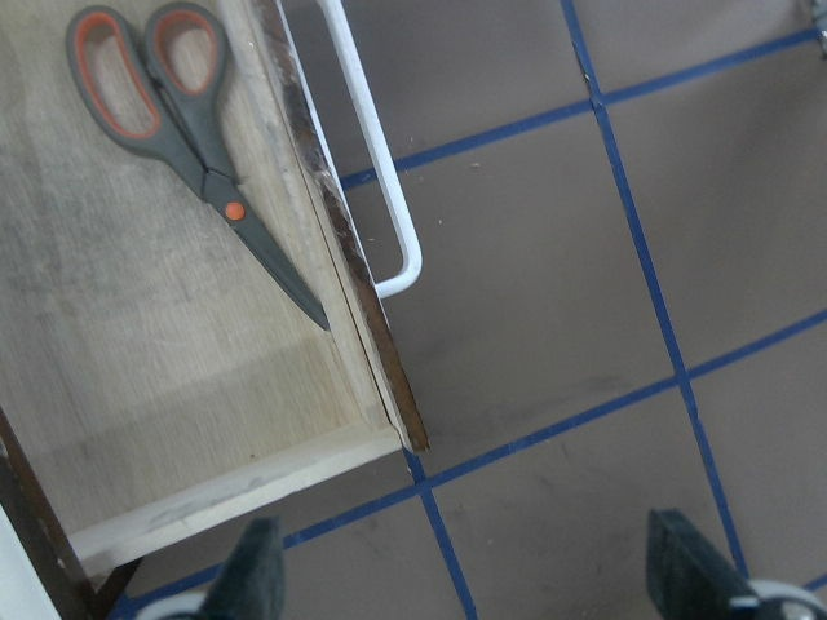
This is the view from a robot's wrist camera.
Prompt: Give the lateral move that would center the gripper on the scissors near x=182, y=136.
Response: left: 13.3 centimeters

Prompt: How far forward until the jaws are level with the scissors near x=182, y=136?
Response: 16.0 centimeters

